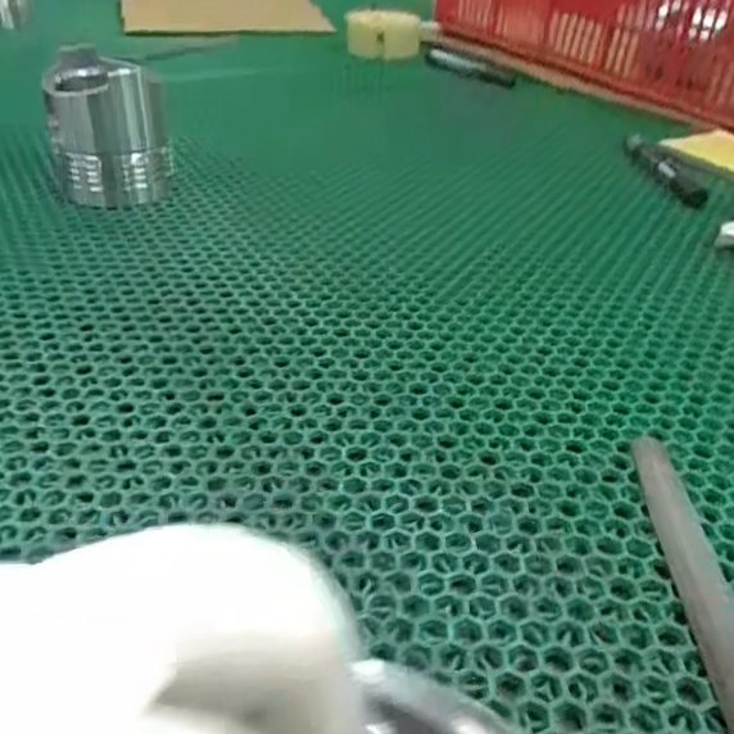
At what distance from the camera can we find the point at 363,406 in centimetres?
37.2

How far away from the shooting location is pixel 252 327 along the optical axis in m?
0.43

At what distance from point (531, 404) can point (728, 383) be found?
11.1cm

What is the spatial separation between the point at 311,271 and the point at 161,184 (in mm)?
163

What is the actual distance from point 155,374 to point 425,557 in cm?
18.0

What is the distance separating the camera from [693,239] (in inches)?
21.73

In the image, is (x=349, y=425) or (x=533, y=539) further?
(x=349, y=425)

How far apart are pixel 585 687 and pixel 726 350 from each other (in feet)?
0.80

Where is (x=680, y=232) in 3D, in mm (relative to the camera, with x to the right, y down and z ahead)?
(238, -102, 567)

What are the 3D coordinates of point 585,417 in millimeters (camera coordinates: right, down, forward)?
(109, 25, 371)

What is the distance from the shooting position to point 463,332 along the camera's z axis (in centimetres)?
43.3

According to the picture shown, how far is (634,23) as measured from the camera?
0.83m

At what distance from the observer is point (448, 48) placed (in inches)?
40.32

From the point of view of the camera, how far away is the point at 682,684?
0.825 ft

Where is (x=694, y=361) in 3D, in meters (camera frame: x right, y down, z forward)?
(0.182, -0.003, 0.413)

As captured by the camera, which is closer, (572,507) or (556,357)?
(572,507)

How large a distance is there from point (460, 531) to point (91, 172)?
1.266 feet

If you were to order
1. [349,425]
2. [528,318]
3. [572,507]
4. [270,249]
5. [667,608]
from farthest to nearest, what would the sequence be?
1. [270,249]
2. [528,318]
3. [349,425]
4. [572,507]
5. [667,608]

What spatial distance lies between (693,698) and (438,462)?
5.39 inches

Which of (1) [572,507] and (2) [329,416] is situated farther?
(2) [329,416]

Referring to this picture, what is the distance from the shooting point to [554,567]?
291 mm

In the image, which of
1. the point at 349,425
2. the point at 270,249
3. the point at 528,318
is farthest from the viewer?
the point at 270,249

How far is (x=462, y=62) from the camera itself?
98.4 centimetres
